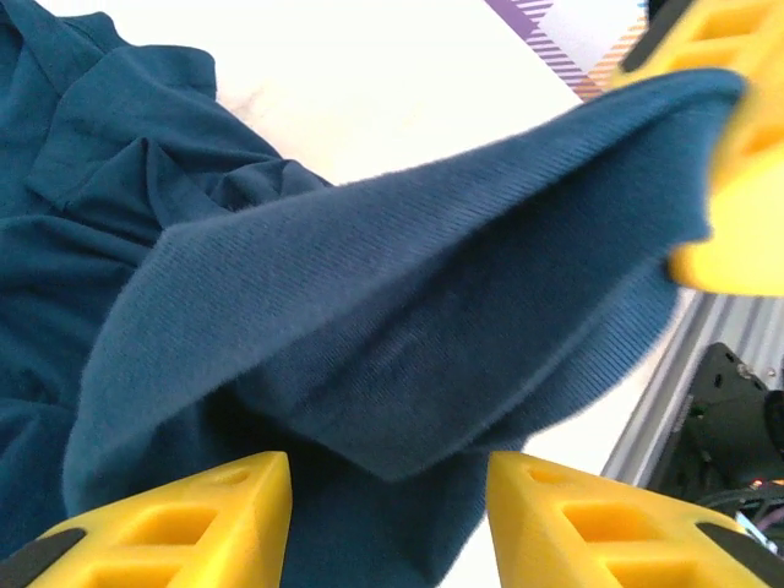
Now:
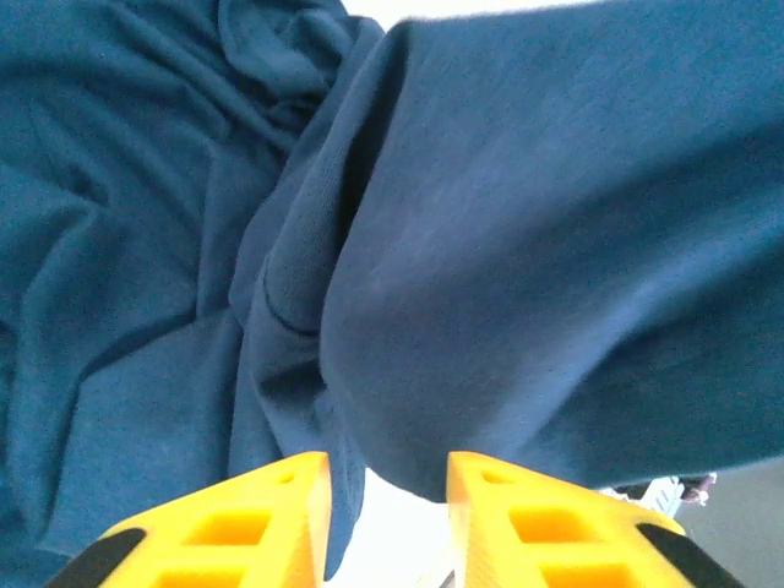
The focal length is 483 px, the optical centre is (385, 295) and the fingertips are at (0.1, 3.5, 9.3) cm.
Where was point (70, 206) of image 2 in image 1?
[12, 417]
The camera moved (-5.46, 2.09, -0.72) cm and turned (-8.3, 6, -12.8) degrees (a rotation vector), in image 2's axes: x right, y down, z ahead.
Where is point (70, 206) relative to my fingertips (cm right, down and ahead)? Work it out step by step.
Match in image 1: (12, 417)
Lens distortion: small
Corrected for the turn = (12, 417) rotated by (8.3, -6, 12.8) degrees = (-82, 256)
Shift in x = -82 − 70 = -152 px
Pixels from centre = -82 − 385 = -467 px
Depth = (focal length × move right − pixels from centre × move ahead) ÷ shift = (483 × (-5.46) − (-467) × (-0.72)) ÷ (-152) = (-2637.18 − 336.24) ÷ (-152) = -2973.42 ÷ (-152) = 19.6 cm
Right of the camera = (x − centre x) × depth ÷ focal length = (70 − 385) × 19.6 ÷ 483 = -12.8 cm
Down from the camera = (y − centre y) × depth ÷ focal length = (206 − 295) × 19.6 ÷ 483 = -3.6 cm
From the fingertips = (right, down, depth) − fingertips = (-12.8, -3.6, 19.6) − (0.1, 3.5, 9.3) = (-12.9, -7.1, 10.3) cm
Would the fingertips close on that exact spot? no
